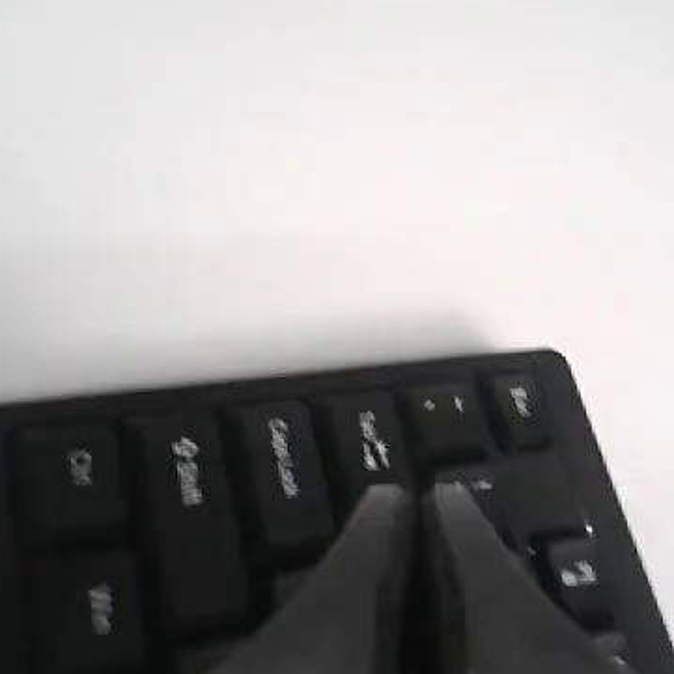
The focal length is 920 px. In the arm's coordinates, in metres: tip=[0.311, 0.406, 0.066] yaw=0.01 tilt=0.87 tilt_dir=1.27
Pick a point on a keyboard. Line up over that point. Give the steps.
Keyboard: pixel (109, 540)
Spot straight below the gripper: (275, 668)
Error right in the picture ≈ -0.036 m
Error up in the picture ≈ 0.018 m
Picture right, in the arm's axes = (cos(yaw), sin(yaw)) = (cos(0.01), sin(0.01)) = (1.000, 0.010)
Picture up, in the arm's axes = (-sin(yaw), cos(yaw)) = (-0.010, 1.000)
Move = error right · picture right + error up · picture up = -0.036 · (1.000, 0.010) + 0.018 · (-0.010, 1.000) = (-0.036, 0.018) m
New position = tip + move = (0.311, 0.406) + (-0.036, 0.018) = (0.275, 0.424) m
Distance to move = √((-0.036)² + 0.018²) = 0.040 m
Lined up already (within 0.02 m)? 0.040 ≥ 0.02, so no
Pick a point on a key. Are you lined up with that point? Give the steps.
Key: pixel (191, 540)
Spot straight below the gripper: (275, 668)
Error right in the picture ≈ -0.022 m
Error up in the picture ≈ 0.019 m
Picture right, in the arm's axes = (cos(yaw), sin(yaw)) = (cos(0.01), sin(0.01)) = (1.000, 0.010)
Picture up, in the arm's axes = (-sin(yaw), cos(yaw)) = (-0.010, 1.000)
Move = error right · picture right + error up · picture up = -0.022 · (1.000, 0.010) + 0.019 · (-0.010, 1.000) = (-0.022, 0.019) m
New position = tip + move = (0.311, 0.406) + (-0.022, 0.019) = (0.289, 0.425) m
Distance to move = √((-0.022)² + 0.019²) = 0.029 m
Lined up (within 0.02 m)? 0.029 ≥ 0.02, so no
